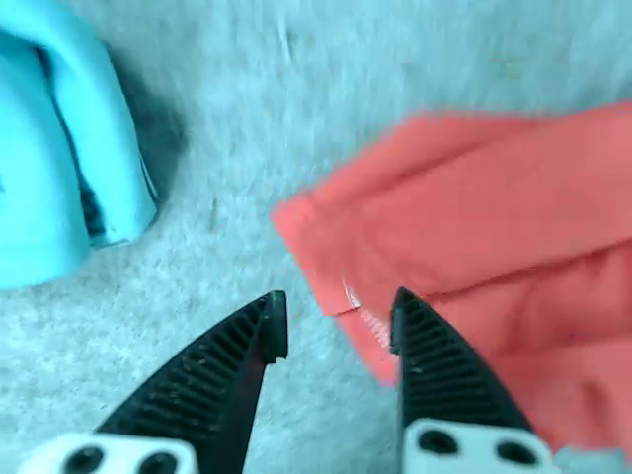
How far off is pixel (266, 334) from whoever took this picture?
119 mm
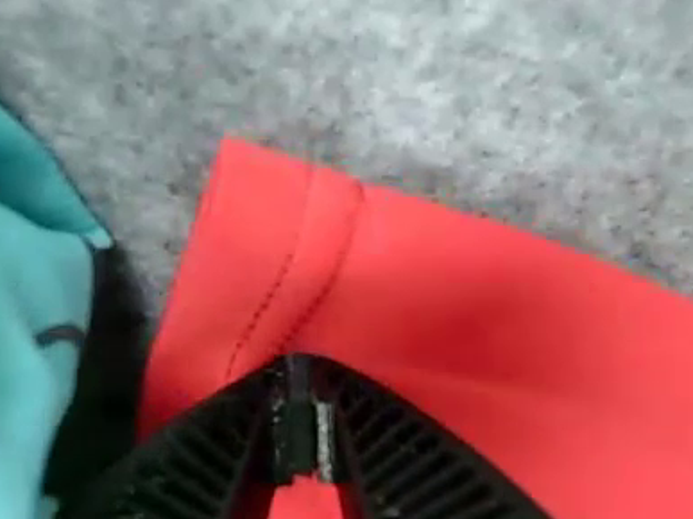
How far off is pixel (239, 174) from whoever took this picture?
110 mm
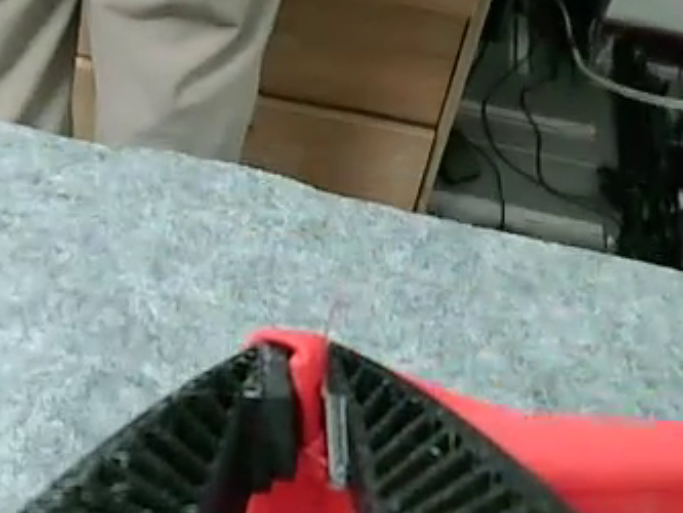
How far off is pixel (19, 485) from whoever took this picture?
285 mm
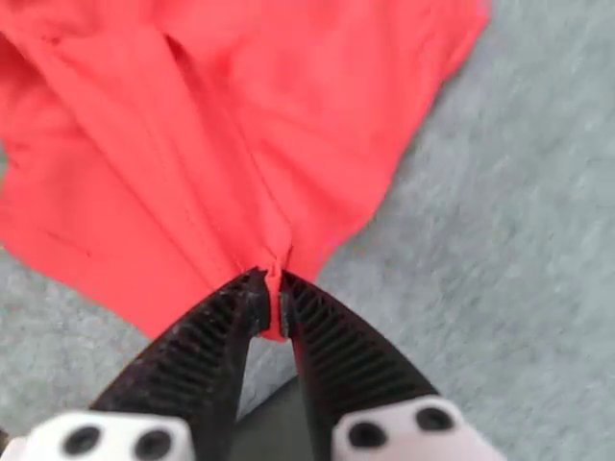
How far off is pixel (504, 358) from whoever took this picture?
261 mm
